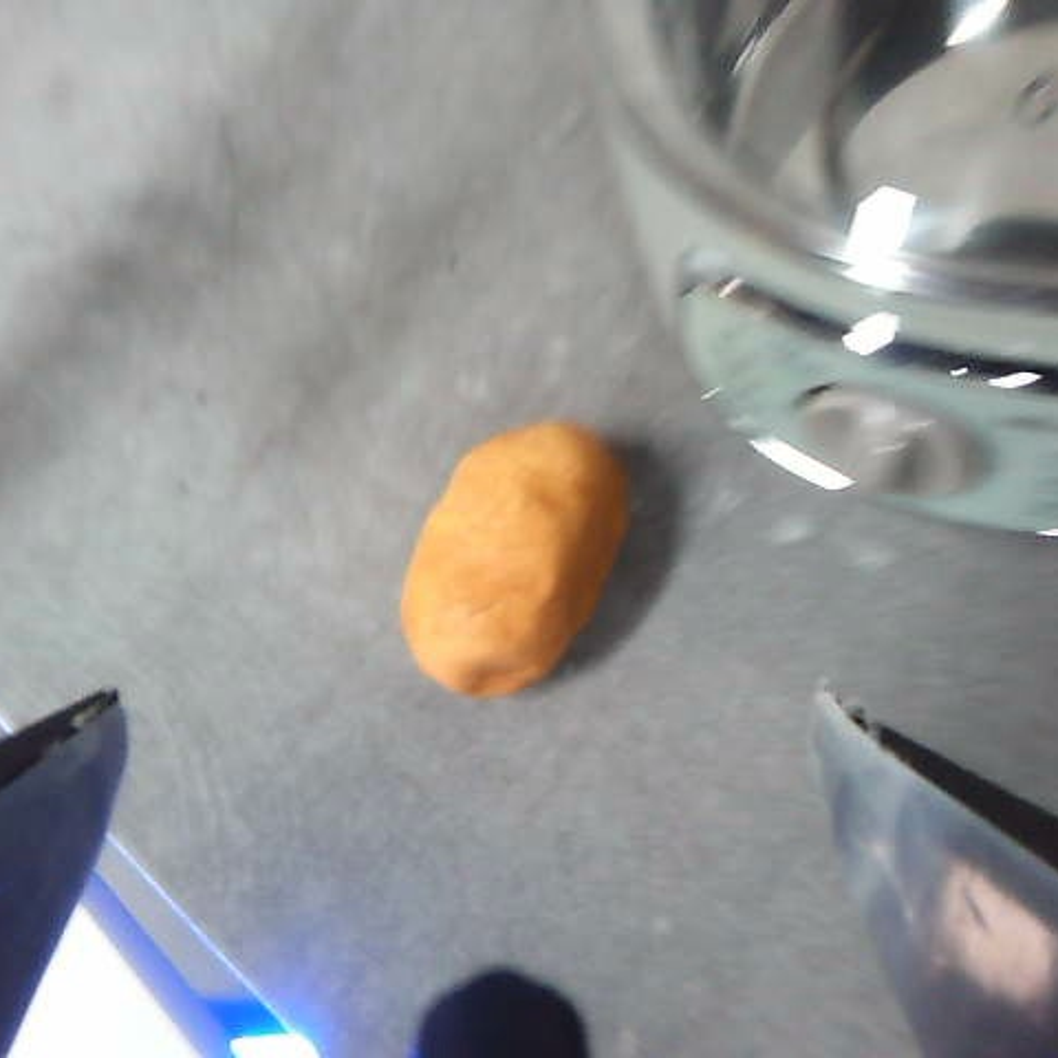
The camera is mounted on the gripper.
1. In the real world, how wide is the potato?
5.9 cm.
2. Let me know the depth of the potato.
28.8 cm.
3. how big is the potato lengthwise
8.9 cm.
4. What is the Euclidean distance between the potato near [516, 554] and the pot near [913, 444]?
11.4 cm.
